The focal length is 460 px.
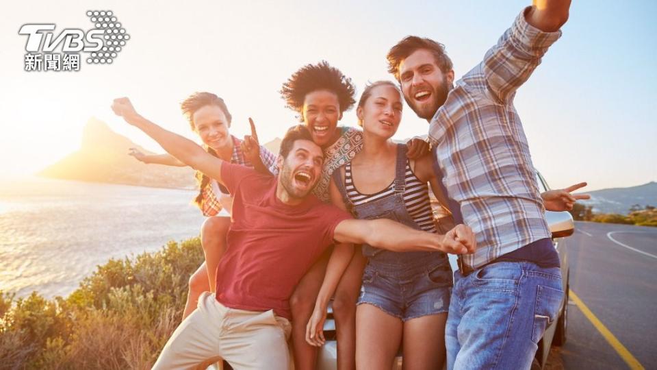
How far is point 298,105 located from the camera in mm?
3762

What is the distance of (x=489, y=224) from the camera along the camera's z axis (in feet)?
6.64

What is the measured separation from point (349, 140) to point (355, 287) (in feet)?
3.33

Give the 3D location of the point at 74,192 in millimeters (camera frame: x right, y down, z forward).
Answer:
(-37574, 1065, 68438)

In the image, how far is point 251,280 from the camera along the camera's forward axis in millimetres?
2646

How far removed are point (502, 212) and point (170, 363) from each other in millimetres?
1950

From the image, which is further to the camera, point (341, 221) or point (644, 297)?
point (644, 297)

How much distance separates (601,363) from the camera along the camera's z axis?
457 centimetres

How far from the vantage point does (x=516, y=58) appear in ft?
6.47

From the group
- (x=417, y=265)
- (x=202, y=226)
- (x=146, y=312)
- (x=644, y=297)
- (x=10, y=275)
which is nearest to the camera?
(x=417, y=265)

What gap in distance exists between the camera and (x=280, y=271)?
2629 millimetres

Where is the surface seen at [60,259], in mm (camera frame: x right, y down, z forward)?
(-9745, 2701, 16797)

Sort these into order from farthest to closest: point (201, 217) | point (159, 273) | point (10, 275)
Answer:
1. point (201, 217)
2. point (10, 275)
3. point (159, 273)

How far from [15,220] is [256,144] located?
34053mm

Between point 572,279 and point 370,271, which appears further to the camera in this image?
point 572,279

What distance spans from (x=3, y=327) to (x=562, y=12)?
513cm

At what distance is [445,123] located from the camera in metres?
2.21

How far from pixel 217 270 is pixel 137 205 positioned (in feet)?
159

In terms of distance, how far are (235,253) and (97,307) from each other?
365 cm

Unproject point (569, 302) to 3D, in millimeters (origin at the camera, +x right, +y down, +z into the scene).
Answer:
(3638, 1775, 6984)

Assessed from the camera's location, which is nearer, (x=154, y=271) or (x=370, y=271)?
(x=370, y=271)

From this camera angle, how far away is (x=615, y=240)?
16.4m

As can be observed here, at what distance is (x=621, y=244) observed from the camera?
1535 centimetres
